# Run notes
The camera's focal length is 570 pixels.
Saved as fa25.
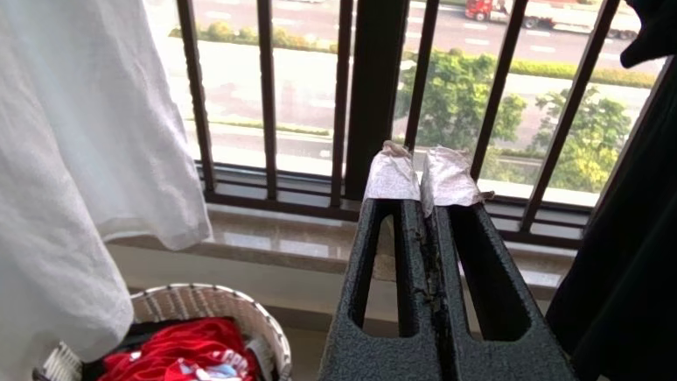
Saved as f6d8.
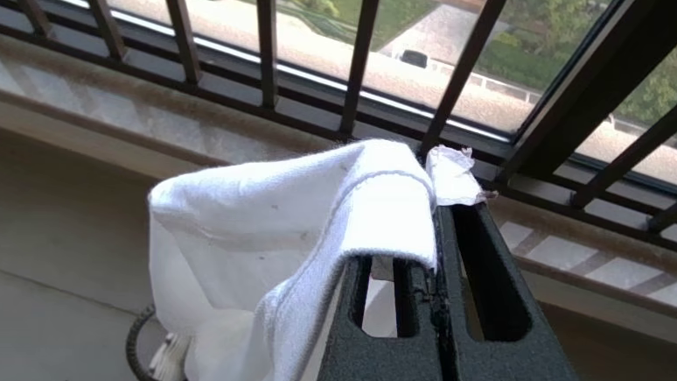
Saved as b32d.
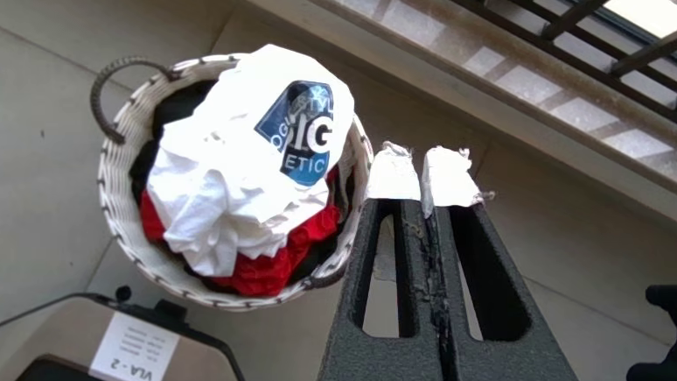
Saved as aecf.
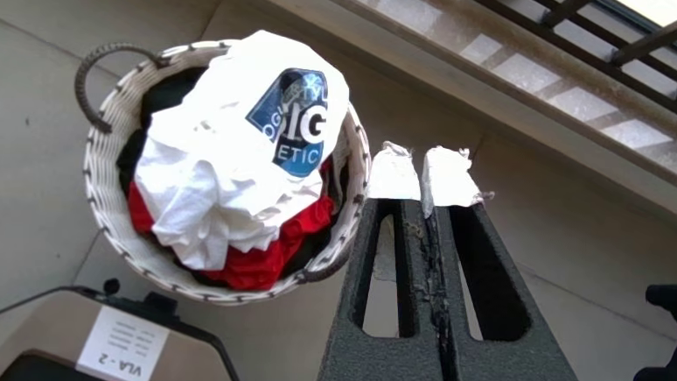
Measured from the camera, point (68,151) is 114.1 centimetres away.
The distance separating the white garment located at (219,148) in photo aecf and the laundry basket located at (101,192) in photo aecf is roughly 23.3 centimetres.
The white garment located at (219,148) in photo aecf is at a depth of 68.3 centimetres.
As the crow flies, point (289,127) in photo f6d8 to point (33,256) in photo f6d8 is 61.4 centimetres.
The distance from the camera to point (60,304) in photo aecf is 86.0 centimetres.
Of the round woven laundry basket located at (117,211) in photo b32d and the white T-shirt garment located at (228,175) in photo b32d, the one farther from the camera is the round woven laundry basket.
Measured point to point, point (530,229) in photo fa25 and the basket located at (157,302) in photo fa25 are 72.3 centimetres apart.
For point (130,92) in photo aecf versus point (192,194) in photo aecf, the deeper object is point (130,92) in photo aecf.
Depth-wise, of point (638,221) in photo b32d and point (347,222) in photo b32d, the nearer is point (347,222) in photo b32d.
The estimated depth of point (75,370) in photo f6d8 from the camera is 110.5 centimetres.
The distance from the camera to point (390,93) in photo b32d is 125.2 centimetres.
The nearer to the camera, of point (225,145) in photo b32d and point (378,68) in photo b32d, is point (225,145) in photo b32d.
